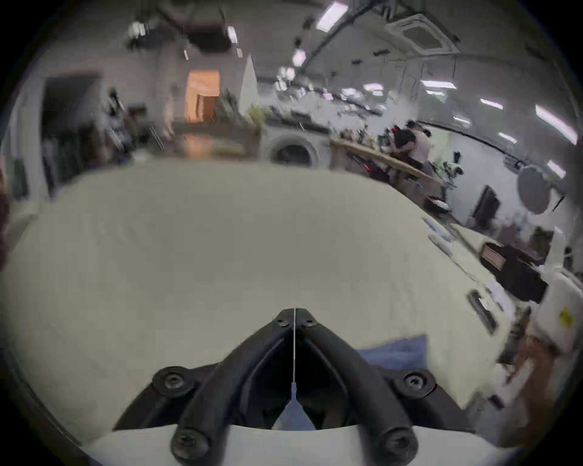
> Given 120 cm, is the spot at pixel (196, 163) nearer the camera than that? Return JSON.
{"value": true}
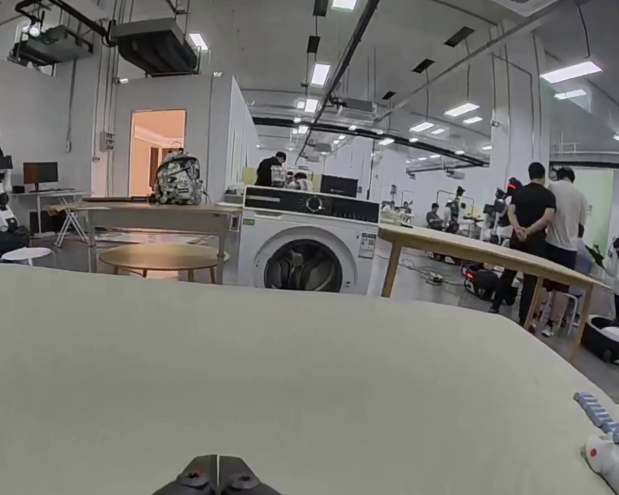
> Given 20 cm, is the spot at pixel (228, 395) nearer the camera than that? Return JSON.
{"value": false}
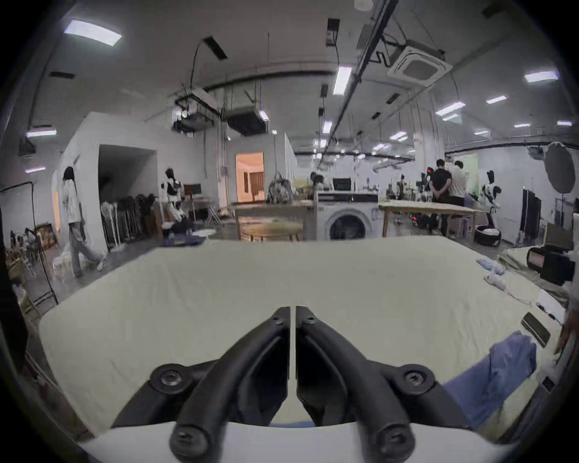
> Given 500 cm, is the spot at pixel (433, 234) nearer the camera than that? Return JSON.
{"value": true}
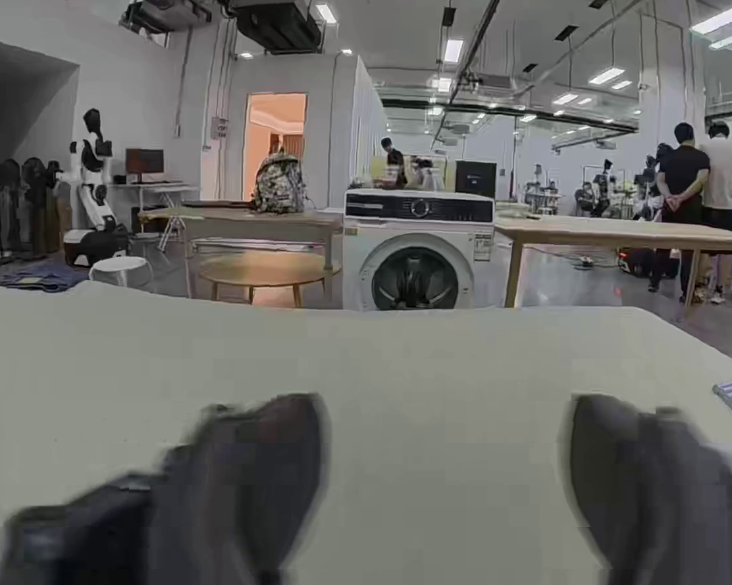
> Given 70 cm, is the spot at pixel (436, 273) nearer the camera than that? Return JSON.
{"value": false}
